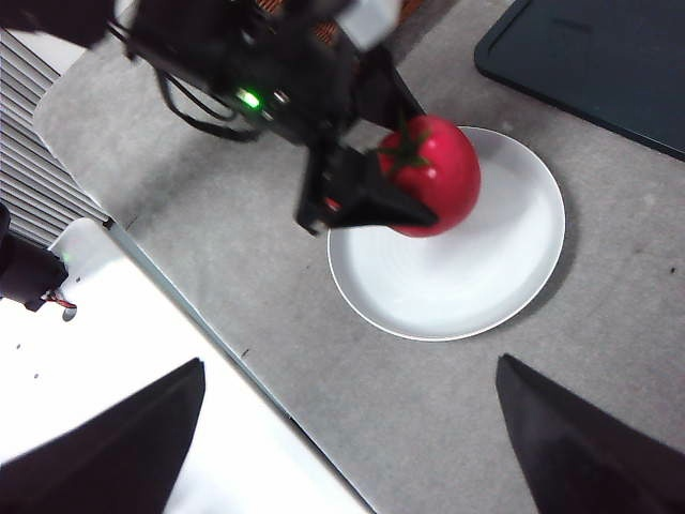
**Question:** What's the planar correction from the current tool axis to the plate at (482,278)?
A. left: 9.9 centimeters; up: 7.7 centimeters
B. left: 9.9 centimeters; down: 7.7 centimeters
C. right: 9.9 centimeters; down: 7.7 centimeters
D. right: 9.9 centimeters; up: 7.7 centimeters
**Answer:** C.

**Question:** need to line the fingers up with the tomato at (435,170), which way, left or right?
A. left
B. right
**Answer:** B.

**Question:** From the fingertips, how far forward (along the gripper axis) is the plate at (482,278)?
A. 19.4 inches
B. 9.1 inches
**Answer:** B.

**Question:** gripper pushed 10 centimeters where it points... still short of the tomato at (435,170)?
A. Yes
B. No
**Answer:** A.

